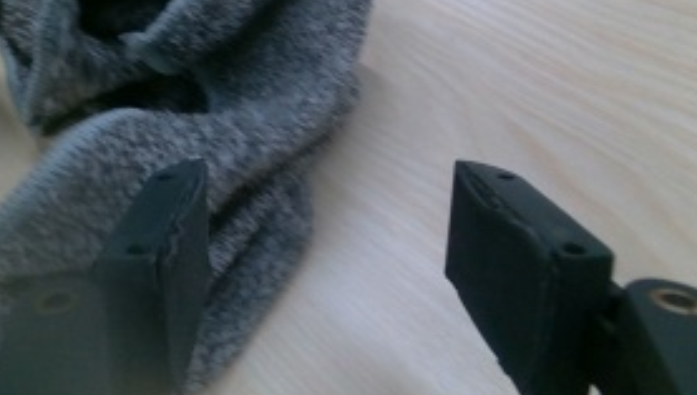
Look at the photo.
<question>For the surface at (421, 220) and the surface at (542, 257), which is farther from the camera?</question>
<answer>The surface at (421, 220) is farther.</answer>
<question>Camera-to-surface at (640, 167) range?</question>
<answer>That's 18.8 centimeters.</answer>
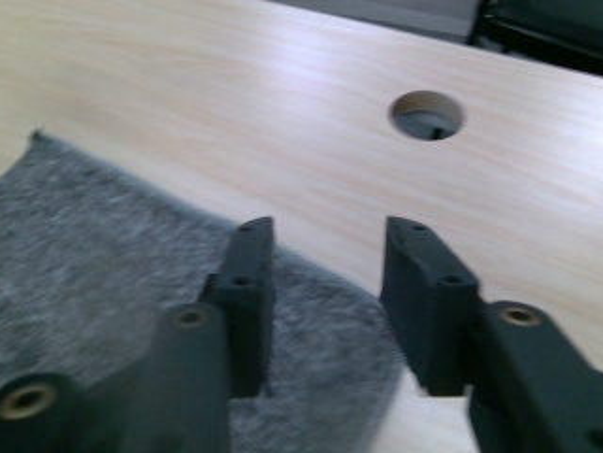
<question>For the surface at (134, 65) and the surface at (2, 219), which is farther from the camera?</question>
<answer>The surface at (134, 65) is farther.</answer>
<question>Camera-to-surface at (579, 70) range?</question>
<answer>That's 72.6 centimeters.</answer>
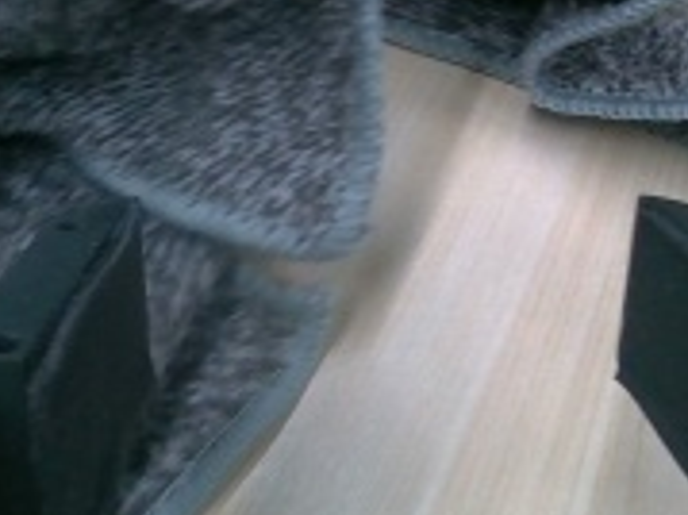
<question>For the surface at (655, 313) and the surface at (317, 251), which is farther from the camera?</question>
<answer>The surface at (317, 251) is farther.</answer>
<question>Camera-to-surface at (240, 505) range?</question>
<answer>That's 13.4 centimeters.</answer>
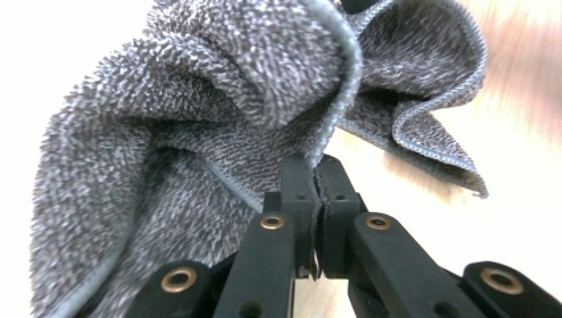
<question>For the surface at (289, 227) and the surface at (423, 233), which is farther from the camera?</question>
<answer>The surface at (423, 233) is farther.</answer>
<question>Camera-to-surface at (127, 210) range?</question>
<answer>That's 8.7 centimeters.</answer>
